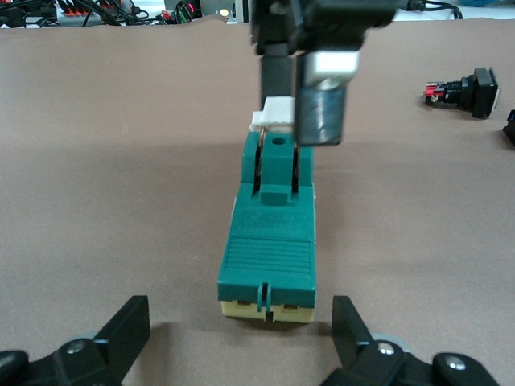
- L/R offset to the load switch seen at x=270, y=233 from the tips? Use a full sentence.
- The lateral move that lines the hand up with the load switch seen at x=270, y=233 is 1.6 cm to the right.
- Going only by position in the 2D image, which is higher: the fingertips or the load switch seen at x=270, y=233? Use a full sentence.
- In the 2D image, the load switch seen at x=270, y=233 appears higher than the fingertips.
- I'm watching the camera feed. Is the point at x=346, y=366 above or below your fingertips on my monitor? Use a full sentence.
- The point at x=346, y=366 appears below the fingertips in the photo.
